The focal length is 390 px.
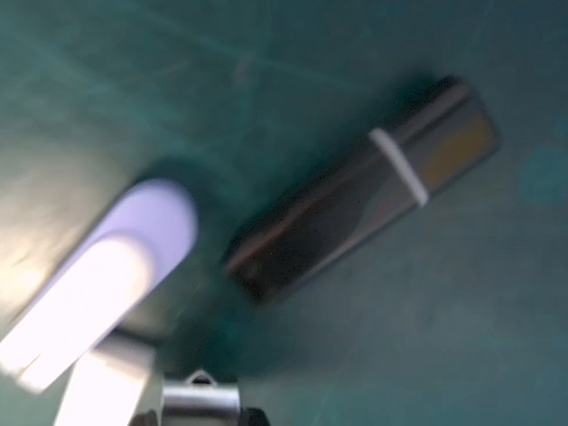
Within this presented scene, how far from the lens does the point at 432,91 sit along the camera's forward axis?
0.090 meters

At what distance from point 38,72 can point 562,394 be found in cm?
15.4

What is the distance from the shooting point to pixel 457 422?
0.413 feet

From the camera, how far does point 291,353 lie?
0.109 metres

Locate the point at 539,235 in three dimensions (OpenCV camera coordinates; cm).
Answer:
(5.6, 0.5, 11.0)

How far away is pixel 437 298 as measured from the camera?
11.1cm

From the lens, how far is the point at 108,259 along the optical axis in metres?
0.081

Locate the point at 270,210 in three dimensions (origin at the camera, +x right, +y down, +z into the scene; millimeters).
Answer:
(-4, 0, 91)

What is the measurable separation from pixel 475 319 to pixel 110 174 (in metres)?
0.097

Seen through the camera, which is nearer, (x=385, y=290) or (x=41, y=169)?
(x=41, y=169)

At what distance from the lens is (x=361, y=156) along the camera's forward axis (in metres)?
0.087

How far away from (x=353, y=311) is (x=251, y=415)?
0.037m

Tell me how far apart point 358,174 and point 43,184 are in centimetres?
7.0

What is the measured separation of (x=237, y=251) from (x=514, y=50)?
6.7cm

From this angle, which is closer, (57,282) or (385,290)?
(57,282)

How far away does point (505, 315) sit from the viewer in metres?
0.116

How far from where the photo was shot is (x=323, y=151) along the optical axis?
0.092m

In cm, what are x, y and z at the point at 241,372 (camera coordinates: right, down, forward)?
(-1.2, 4.1, 10.8)

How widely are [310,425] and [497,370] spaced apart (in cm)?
5.1

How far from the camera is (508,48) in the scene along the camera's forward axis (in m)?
0.093
